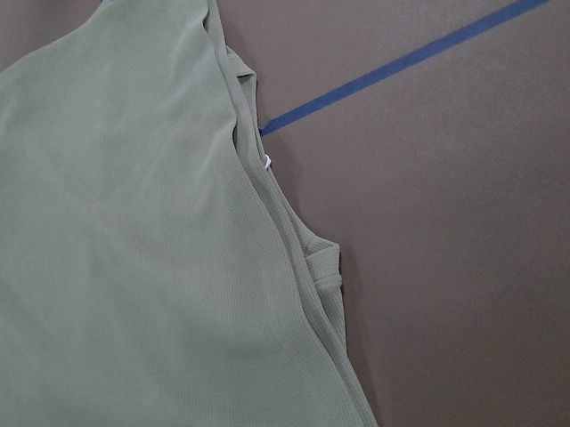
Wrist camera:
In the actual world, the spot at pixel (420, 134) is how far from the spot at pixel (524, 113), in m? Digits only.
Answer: 0.059
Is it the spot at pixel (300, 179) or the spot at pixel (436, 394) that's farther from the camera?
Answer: spot at pixel (300, 179)
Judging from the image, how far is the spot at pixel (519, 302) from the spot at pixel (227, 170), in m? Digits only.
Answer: 0.207
